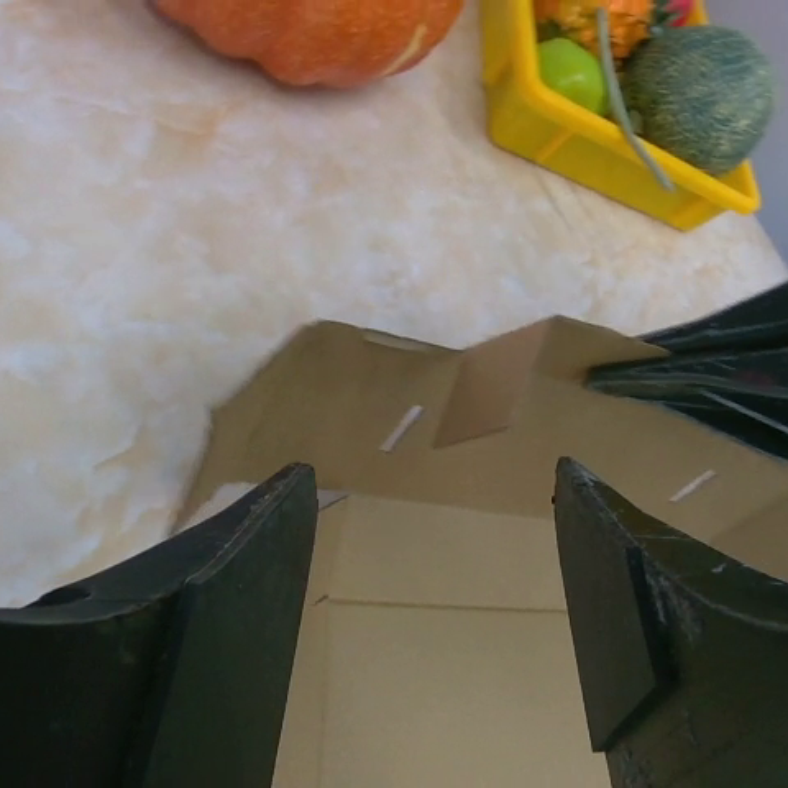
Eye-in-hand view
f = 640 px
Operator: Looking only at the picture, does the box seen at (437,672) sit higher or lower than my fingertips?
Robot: lower
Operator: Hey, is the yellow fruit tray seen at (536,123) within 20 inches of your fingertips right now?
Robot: yep
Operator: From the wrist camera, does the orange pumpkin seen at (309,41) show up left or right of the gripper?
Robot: left
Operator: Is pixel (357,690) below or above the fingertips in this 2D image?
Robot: below
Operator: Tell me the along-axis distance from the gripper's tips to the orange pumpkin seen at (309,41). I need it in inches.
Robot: 10.3
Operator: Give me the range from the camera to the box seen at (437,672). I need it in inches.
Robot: 11.8
